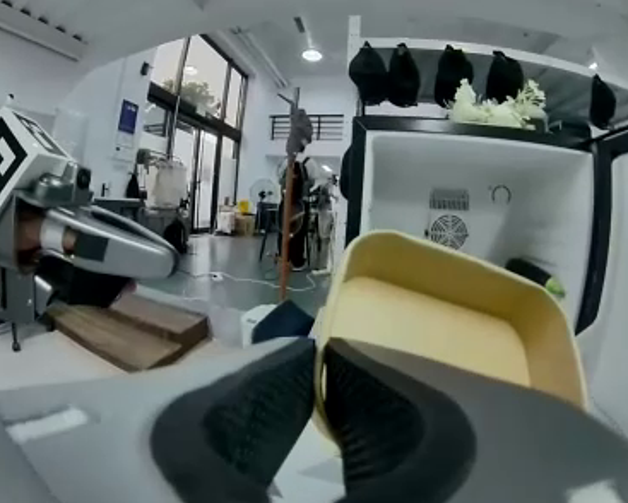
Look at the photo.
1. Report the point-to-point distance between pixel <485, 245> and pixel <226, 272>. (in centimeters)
About 277.4 cm
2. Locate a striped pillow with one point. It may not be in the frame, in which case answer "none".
none
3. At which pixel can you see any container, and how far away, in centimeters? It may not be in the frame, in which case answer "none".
<442, 319>, 15.7 cm
